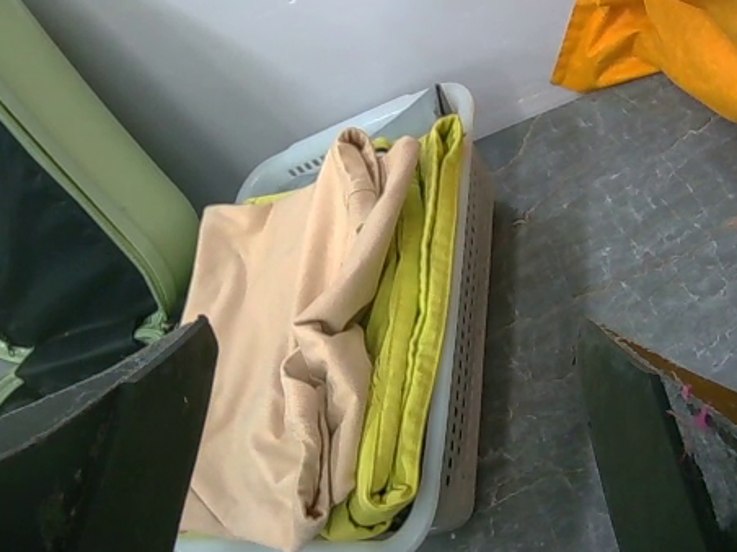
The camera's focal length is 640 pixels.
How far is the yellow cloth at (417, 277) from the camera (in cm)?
39.3
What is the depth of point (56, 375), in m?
0.688
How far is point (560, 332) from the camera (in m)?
0.451
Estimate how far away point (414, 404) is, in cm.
34.4
